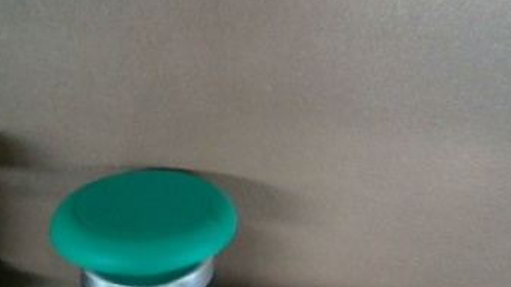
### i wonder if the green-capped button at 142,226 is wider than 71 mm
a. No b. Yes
a. No

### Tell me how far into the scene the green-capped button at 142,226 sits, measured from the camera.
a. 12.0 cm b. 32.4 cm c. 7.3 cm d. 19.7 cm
a. 12.0 cm

